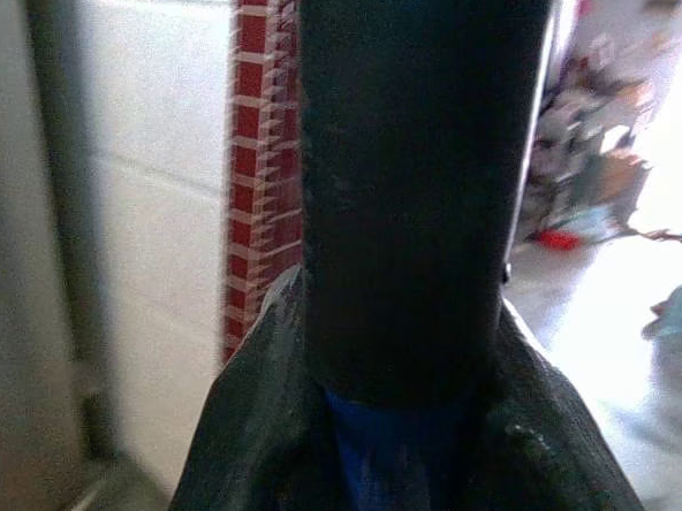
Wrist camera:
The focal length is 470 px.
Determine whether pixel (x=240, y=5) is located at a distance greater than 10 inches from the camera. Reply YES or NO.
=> YES.
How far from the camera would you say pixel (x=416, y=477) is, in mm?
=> About 62 millimeters.
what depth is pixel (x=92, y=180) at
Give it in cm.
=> It's about 74.5 centimeters away.
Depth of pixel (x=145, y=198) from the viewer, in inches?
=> About 26.9 inches from the camera.
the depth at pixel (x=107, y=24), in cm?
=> It's roughly 60.8 centimeters from the lens.
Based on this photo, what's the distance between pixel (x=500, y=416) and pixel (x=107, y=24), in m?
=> About 0.721 meters.
